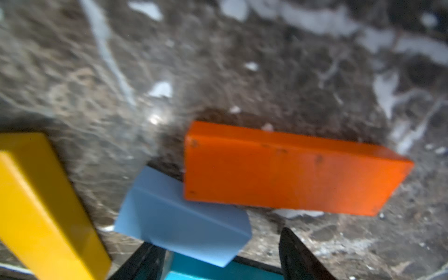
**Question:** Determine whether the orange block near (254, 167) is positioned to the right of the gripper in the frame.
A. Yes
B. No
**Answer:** A

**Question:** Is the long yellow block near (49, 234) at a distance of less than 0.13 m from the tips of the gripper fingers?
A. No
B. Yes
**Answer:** B

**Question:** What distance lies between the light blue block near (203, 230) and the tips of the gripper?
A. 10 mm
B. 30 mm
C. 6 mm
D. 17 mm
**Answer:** B

